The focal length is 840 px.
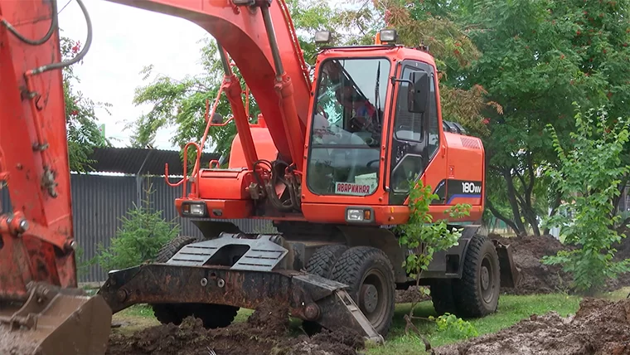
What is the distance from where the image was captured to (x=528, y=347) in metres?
7.49

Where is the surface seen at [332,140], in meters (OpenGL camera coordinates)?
(0.20, 0.40, -9.25)

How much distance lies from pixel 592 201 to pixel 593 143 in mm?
839

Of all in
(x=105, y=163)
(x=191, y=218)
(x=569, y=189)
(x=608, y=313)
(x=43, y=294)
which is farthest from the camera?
(x=105, y=163)

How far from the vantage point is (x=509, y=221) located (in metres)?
20.4

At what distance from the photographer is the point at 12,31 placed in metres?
4.96

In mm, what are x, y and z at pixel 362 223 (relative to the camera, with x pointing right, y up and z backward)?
(503, -486, -8906)

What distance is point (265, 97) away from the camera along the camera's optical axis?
30.1 feet

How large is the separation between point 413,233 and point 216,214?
7.66 feet

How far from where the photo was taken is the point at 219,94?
31.0 ft

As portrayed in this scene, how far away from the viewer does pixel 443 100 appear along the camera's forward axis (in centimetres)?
1448

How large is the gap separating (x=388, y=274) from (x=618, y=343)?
8.41 ft

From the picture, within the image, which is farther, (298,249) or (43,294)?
(298,249)

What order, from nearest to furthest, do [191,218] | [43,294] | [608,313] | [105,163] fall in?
[43,294], [608,313], [191,218], [105,163]

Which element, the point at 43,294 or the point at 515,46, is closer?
the point at 43,294

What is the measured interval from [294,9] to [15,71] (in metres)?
13.2

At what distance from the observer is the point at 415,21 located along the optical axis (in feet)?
46.6

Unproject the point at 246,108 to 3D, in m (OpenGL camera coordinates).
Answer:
(-0.79, 0.80, -9.70)

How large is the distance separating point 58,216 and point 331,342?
10.3ft

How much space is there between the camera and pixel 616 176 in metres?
12.5

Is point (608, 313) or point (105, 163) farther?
point (105, 163)

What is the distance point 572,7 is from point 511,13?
8.78 feet

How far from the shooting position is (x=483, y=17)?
16.3 metres
